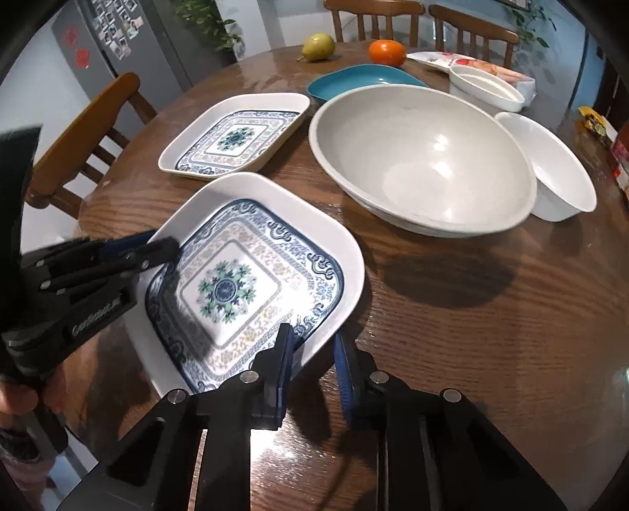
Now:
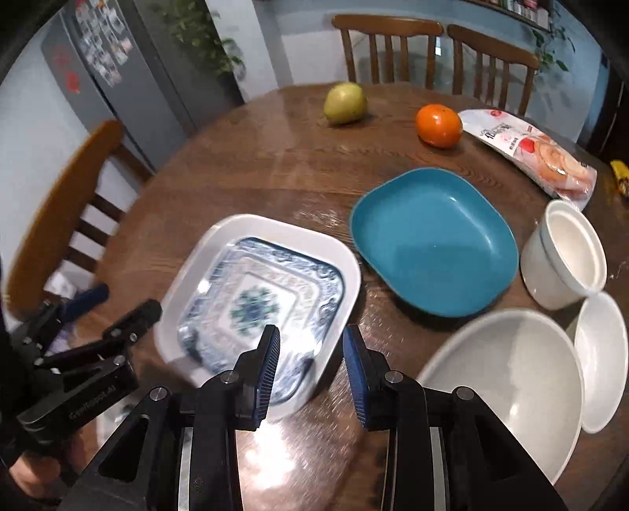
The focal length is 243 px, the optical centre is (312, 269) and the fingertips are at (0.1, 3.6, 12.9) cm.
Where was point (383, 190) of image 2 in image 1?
[334, 77]
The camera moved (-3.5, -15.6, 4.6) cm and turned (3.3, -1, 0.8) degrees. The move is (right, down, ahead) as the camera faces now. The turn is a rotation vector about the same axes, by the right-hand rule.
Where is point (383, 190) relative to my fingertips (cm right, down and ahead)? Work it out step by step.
In image 1: (334, 77)
Lens distortion: too large to triangulate
Depth by eye ≈ 19.7 cm
Right of the camera ≈ 6.2 cm
Down from the camera ≈ -6.8 cm
Offset = (right, down, depth) - fingertips = (6.2, -6.8, 19.7) - (0.1, 3.6, 12.9) = (6.1, -10.4, 6.8) cm
Is that point where the fingertips would close? no
